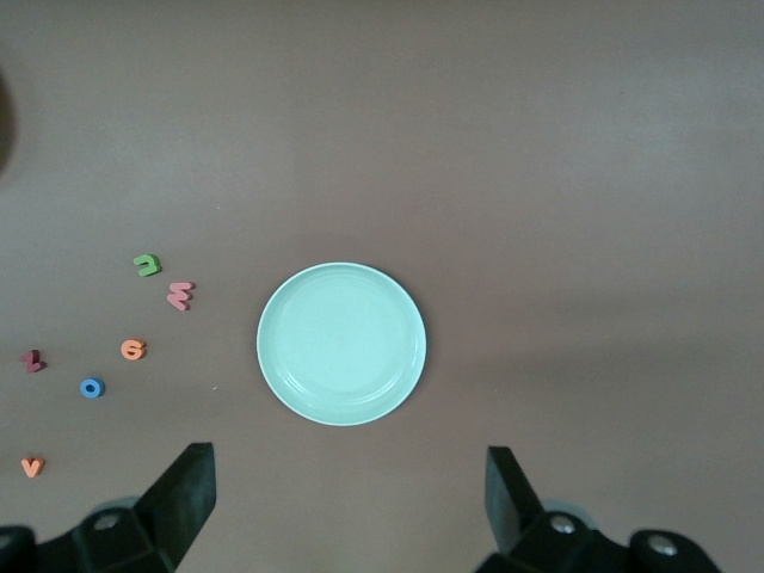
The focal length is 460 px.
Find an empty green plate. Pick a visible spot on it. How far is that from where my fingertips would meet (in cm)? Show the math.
Where the fingertips would meet: at (354, 456), depth ≈ 16.4 cm
Empty green plate: at (343, 345), depth ≈ 56.2 cm
Ahead = object depth − fingertip depth = 56.2 − 16.4 = 39.8 cm
Right of the fingertips ≈ -4.0 cm
Down from the fingertips ≈ 1.0 cm
Total distance = √(ahead² + right² + down²) = √(39.8² + (-4.0)² + 1.0²) = 40.0 cm
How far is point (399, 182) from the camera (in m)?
0.53
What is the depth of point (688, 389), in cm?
56.9
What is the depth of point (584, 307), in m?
0.55
